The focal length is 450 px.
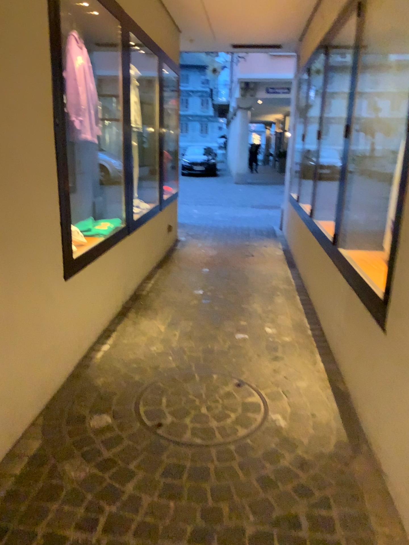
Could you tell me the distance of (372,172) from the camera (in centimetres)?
279

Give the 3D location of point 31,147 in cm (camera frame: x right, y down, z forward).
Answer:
(-75, -52, 197)

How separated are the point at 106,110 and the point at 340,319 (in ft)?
7.46

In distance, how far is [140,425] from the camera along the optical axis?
206cm

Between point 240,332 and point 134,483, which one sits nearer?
point 134,483

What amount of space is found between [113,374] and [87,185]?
5.19 ft

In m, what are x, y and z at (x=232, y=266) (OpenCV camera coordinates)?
(0.29, 0.00, 4.66)

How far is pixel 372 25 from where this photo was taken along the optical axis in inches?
102

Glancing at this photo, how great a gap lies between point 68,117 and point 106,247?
0.89 metres

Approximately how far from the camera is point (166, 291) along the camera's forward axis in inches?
155

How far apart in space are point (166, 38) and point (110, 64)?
151 cm

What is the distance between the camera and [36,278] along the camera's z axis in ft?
6.76

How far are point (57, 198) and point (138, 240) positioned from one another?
1.75m

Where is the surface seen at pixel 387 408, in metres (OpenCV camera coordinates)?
(0.72, 0.56, 1.77)

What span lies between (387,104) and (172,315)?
79.2 inches

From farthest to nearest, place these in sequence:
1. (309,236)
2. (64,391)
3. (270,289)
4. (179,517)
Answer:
(270,289)
(309,236)
(64,391)
(179,517)

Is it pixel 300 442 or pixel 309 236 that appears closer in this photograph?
pixel 300 442

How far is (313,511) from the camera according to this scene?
62.6 inches

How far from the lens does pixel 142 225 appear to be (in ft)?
13.5

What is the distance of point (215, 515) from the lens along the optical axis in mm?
1554

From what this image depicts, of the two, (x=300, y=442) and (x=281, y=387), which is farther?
(x=281, y=387)

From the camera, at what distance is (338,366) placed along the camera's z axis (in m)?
2.51

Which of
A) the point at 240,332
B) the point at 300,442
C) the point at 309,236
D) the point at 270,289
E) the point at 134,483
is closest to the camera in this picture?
the point at 134,483
